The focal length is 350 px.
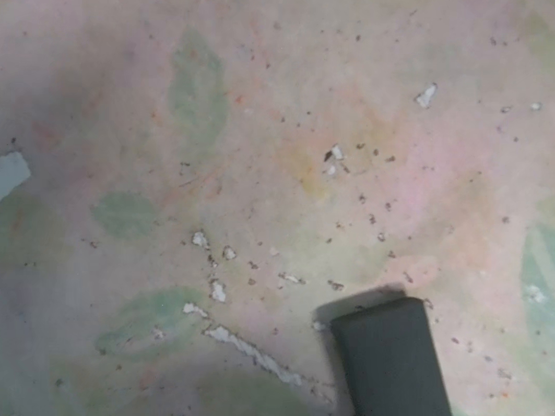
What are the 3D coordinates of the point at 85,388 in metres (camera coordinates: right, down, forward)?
(-0.058, 0.051, 0.095)

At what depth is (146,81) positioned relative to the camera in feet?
0.338

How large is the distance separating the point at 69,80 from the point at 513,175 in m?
0.131

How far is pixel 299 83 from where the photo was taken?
107mm

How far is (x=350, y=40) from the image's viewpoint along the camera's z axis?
0.109 meters

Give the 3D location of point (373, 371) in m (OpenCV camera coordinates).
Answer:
(0.026, 0.043, 0.096)

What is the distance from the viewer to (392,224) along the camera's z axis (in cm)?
10.6

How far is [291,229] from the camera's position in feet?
0.340

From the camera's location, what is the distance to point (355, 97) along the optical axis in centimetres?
10.8

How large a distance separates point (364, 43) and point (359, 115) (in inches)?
0.75

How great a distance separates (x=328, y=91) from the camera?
10.7cm

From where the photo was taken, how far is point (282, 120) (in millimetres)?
106

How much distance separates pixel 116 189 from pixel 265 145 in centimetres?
4.5

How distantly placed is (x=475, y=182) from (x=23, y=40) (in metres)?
0.137

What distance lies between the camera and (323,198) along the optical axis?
105mm

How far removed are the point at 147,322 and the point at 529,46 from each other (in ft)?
0.435

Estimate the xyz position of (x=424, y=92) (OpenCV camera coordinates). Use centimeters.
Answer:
(4.1, -3.0, 11.0)

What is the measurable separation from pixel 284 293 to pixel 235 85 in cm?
5.8
